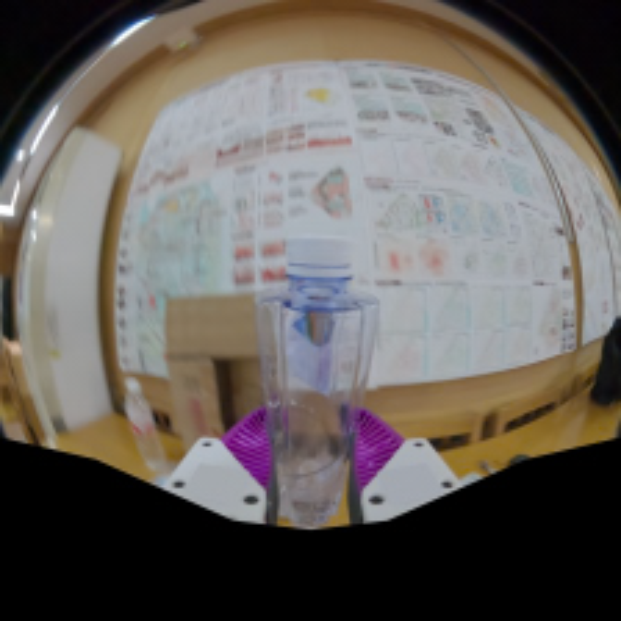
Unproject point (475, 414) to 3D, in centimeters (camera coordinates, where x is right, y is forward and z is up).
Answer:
(44.6, 49.5, -28.4)

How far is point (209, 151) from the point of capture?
60.8cm

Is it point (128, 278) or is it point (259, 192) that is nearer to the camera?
point (259, 192)

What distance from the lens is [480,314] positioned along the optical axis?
500 mm

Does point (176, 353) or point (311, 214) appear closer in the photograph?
point (176, 353)

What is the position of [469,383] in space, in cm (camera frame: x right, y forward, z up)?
(42.1, 51.8, -19.7)

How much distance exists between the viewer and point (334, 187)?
0.55 meters

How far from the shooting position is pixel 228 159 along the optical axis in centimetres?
59.6

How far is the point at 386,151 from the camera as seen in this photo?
1.747 feet

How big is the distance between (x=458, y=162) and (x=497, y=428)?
0.77 metres

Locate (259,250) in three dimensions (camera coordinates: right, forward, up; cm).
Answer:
(-12.8, 57.9, 14.5)

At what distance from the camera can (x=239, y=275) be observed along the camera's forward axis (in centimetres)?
58.8

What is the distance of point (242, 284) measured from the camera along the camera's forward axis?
1.923 feet

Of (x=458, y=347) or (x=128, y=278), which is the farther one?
(x=128, y=278)

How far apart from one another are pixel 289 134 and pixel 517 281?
77.1 cm

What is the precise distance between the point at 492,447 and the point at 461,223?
59.6 centimetres

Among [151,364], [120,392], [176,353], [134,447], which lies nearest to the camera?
[176,353]

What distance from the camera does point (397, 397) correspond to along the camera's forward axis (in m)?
0.55

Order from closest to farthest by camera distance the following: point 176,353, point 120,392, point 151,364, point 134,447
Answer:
point 176,353
point 134,447
point 151,364
point 120,392

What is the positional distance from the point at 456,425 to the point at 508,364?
22.6 centimetres

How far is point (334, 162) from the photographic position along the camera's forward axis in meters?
0.55

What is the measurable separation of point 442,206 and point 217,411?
2.225 feet

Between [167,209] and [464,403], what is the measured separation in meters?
1.05
